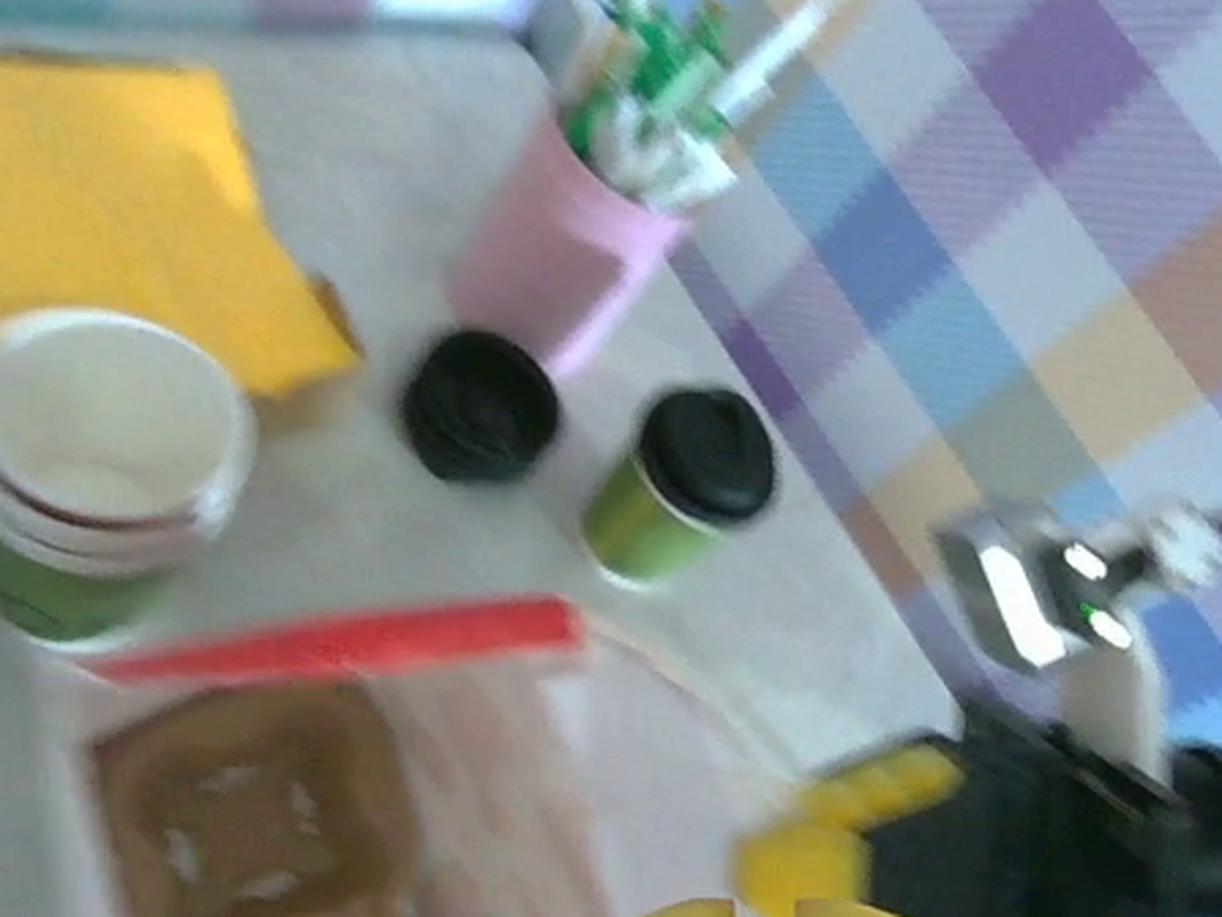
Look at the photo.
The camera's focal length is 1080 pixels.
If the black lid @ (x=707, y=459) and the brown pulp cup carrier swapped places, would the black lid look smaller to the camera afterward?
No.
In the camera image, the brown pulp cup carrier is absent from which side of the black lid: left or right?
Right.
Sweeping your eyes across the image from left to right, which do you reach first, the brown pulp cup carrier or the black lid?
The brown pulp cup carrier.
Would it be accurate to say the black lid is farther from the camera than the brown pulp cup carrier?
Yes.
